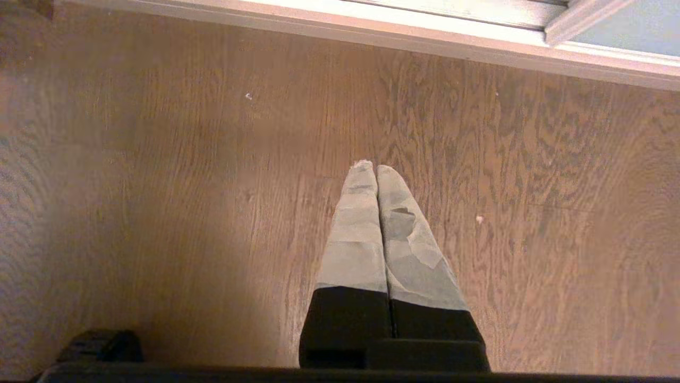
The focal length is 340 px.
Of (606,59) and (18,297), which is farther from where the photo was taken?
(18,297)

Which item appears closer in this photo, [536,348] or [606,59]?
[606,59]

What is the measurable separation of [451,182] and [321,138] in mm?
223

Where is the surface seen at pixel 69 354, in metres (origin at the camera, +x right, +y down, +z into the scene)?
(-0.358, 0.212, 0.448)

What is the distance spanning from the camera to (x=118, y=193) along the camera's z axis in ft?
1.772

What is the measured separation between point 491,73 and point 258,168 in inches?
15.84

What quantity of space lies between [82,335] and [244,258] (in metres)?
0.245

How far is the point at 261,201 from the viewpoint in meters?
0.548

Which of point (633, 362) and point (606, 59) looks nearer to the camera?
point (606, 59)

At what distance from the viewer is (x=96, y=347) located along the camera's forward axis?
46.6cm

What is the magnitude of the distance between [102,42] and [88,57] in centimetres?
3.2

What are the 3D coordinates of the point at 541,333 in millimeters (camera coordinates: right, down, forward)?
(339, 237, 574)

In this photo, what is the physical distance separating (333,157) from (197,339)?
37.0 cm

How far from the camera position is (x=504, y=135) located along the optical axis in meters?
0.554

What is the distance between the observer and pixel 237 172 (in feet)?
1.785

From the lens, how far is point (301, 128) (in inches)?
21.40

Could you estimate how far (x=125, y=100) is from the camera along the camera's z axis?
1.746 feet

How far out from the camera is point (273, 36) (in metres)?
0.534

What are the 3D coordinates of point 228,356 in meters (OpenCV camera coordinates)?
(-0.185, 0.267, 0.560)

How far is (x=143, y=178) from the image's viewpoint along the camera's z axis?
21.26 inches

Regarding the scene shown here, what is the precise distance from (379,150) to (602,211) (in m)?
0.390
